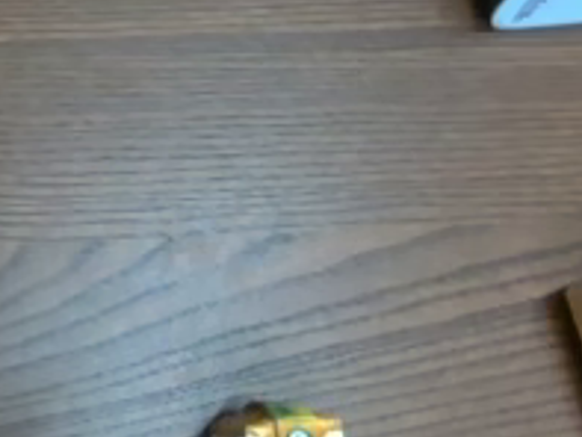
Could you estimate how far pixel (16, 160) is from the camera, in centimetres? 40.3 cm
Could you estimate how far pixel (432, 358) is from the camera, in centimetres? 44.4 cm
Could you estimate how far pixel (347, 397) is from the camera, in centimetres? 42.8 cm
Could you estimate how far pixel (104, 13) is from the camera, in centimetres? 42.8 cm
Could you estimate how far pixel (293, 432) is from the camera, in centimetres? 36.9 cm
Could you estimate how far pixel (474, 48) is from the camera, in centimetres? 47.8 cm
